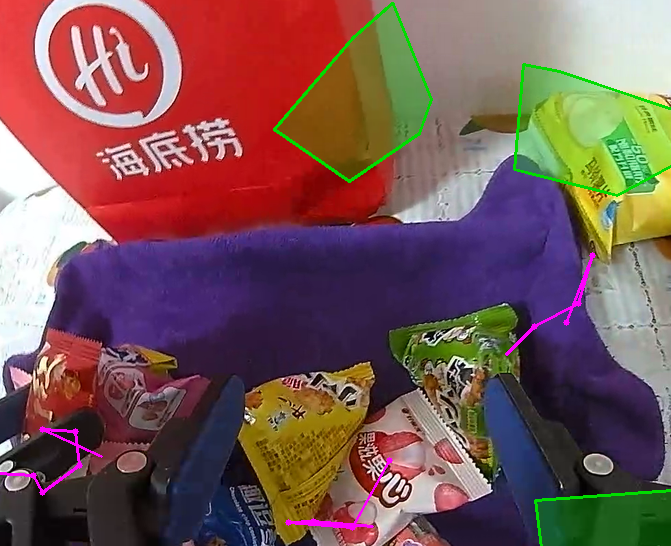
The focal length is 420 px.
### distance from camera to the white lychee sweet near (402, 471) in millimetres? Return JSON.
{"value_mm": 161}

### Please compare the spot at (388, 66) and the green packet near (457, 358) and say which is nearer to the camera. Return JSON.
{"value": "green packet near (457, 358)"}

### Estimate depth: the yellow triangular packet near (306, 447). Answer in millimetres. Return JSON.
{"value_mm": 157}

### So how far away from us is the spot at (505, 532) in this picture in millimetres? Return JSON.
{"value_mm": 153}

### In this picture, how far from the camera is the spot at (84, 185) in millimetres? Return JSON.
{"value_mm": 249}

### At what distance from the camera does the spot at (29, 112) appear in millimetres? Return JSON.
{"value_mm": 186}

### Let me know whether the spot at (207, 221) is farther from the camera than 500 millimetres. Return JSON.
{"value": false}

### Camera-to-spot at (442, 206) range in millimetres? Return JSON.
{"value_mm": 265}

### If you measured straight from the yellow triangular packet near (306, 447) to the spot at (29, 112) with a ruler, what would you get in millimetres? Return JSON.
{"value_mm": 236}

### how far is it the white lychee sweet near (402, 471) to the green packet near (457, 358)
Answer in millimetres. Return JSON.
{"value_mm": 53}

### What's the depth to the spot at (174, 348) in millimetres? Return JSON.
{"value_mm": 249}

